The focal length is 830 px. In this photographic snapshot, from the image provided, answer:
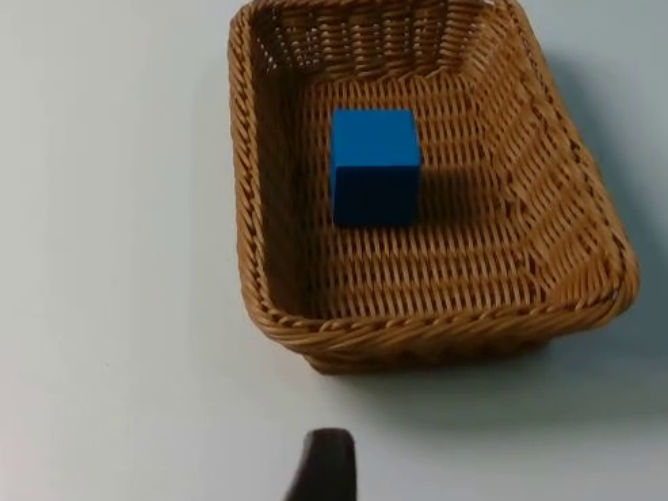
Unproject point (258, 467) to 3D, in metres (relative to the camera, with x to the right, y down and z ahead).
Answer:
(-0.039, 0.111, 0.424)

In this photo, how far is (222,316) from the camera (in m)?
0.485

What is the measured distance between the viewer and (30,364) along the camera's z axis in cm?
46.4

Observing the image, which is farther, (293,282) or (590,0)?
(590,0)

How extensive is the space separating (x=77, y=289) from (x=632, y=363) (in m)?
0.322

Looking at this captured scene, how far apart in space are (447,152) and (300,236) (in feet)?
0.409

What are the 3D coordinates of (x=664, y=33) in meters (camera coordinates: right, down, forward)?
(0.257, -0.169, 0.660)

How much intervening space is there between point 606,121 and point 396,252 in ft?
0.657

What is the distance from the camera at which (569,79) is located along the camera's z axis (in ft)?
2.049

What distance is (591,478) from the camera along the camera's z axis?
1.385 ft

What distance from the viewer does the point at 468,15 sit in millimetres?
593

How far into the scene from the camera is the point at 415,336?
1.301 ft

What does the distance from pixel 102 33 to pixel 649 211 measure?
433 millimetres

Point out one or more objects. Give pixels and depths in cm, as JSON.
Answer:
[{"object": "basket", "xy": [439, 337], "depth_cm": 39.8}, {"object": "blue cube", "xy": [374, 165], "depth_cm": 47.4}]

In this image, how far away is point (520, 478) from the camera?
422mm

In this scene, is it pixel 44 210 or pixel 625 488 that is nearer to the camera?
pixel 625 488

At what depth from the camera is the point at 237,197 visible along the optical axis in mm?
461

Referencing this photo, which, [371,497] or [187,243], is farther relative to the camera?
[187,243]
